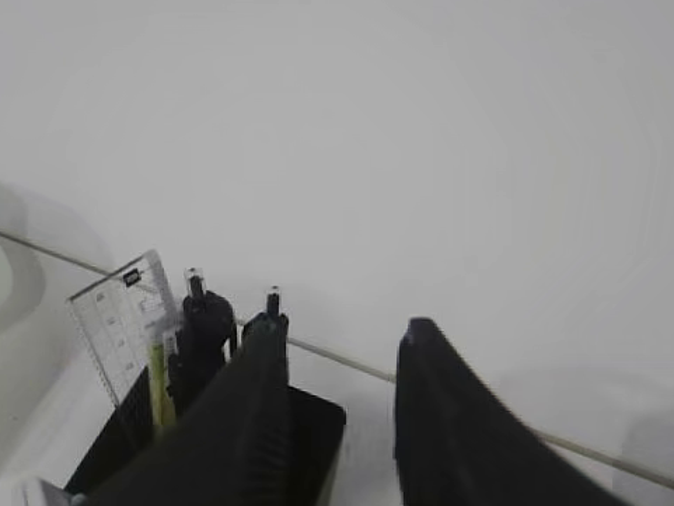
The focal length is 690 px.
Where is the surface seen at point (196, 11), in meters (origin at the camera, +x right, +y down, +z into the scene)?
(-0.120, -0.206, 0.577)

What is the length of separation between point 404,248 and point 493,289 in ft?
0.193

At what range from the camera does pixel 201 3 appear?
585 mm

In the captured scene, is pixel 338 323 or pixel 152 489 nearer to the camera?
pixel 152 489

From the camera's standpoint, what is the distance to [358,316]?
1.284 ft

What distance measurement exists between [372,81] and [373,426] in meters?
0.282

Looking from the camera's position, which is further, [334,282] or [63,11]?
[63,11]

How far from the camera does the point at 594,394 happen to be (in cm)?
37.0

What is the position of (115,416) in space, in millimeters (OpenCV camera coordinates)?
(-73, 54, 235)

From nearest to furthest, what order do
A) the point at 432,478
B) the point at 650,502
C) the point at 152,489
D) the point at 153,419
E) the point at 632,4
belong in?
the point at 152,489, the point at 432,478, the point at 153,419, the point at 650,502, the point at 632,4

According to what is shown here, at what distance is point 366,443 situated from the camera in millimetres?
347

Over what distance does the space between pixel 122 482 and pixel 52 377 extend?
0.312 m

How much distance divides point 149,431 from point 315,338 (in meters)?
0.144

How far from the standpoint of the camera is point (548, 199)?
18.03 inches

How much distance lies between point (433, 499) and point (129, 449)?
0.568 feet

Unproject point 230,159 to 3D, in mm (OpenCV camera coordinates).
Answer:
(-73, -64, 465)

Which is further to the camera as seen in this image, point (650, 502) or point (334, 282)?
point (334, 282)

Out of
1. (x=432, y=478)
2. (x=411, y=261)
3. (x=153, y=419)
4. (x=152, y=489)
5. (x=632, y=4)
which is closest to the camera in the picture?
(x=152, y=489)

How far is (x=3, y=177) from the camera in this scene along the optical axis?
442 millimetres

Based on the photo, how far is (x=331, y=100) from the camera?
512 millimetres

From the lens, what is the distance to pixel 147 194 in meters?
0.440

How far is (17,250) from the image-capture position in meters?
0.407

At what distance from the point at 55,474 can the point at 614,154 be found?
1.326 feet
